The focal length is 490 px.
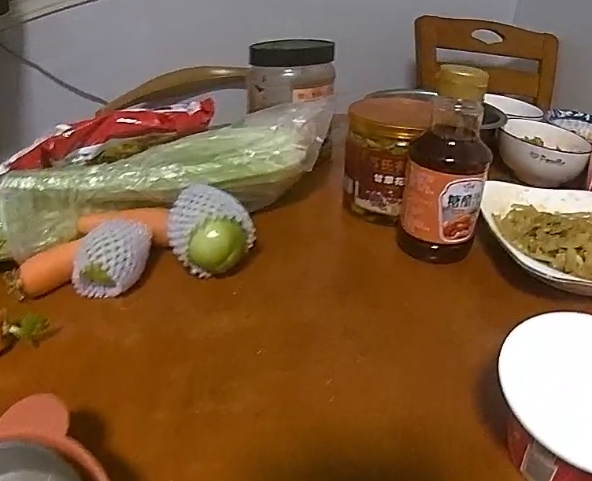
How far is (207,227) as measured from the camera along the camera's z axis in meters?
0.34

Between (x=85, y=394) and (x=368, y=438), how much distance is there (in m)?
0.18

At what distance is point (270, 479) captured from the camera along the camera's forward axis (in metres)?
0.22

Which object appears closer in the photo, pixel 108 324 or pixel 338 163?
pixel 108 324

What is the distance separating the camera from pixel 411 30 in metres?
1.33

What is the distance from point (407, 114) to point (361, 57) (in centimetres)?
104.7

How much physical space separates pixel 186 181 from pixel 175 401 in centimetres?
18.3

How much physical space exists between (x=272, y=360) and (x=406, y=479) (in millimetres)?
112

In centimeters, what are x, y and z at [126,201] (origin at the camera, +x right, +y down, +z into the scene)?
(-14.1, -3.9, 38.7)

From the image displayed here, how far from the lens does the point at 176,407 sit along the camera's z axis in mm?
260

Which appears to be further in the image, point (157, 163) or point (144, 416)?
point (157, 163)

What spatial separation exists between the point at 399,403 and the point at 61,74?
131.9 cm

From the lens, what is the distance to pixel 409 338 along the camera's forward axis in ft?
0.98

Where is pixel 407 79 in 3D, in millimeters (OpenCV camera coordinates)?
(305, -505, 1405)

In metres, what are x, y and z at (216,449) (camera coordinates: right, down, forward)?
(-0.045, 0.105, 0.233)

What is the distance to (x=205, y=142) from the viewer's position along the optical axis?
41.4cm

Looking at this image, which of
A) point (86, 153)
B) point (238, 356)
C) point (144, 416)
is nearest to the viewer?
point (144, 416)

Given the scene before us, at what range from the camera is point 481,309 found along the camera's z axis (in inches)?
12.59

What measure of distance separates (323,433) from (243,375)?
6.5cm

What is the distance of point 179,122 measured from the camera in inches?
17.82

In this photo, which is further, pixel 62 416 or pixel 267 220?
pixel 267 220

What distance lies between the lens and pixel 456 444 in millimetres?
225

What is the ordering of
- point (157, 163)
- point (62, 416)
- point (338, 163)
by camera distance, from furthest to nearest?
point (338, 163) > point (157, 163) > point (62, 416)
